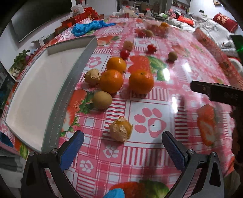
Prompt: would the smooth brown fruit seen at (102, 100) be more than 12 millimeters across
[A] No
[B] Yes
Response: B

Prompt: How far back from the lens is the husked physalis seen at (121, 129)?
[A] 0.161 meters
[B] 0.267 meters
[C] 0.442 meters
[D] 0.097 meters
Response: D

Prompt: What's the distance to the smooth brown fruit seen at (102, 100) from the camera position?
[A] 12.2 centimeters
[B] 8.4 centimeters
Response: A

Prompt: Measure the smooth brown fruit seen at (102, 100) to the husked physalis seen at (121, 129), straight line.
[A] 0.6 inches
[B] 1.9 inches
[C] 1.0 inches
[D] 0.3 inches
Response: B

